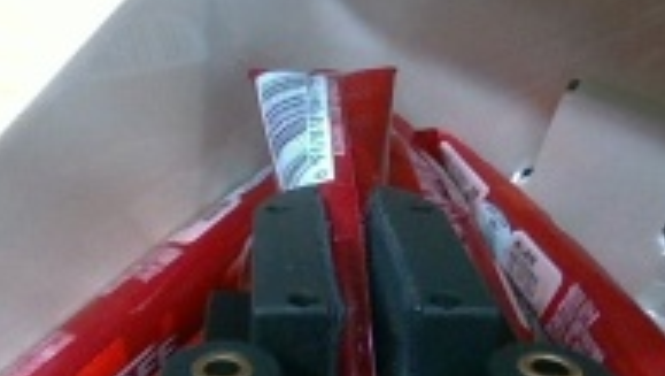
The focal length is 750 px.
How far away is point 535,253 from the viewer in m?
0.117

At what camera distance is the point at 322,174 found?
119mm

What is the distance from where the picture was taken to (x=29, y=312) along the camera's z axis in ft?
0.362

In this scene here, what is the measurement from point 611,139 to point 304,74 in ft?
0.189

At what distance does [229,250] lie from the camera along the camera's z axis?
0.417ft

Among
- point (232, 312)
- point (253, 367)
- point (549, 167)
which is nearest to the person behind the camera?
point (253, 367)

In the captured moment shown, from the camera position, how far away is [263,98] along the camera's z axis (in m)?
0.136

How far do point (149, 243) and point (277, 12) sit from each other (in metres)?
0.048

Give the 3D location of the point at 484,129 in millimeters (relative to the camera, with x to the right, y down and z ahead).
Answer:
(31, -12, 161)

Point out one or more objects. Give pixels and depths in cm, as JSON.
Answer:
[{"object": "open white box", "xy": [39, 170], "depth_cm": 10.1}]

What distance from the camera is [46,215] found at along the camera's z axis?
0.347ft

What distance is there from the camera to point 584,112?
141 millimetres

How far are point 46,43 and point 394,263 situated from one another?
0.695 ft

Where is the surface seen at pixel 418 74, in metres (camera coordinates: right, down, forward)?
(0.017, -0.023, 0.159)

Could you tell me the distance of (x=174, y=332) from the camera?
116 millimetres

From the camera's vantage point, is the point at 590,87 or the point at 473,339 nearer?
the point at 473,339

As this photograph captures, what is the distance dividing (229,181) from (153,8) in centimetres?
4.1

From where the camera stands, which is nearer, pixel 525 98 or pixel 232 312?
pixel 232 312
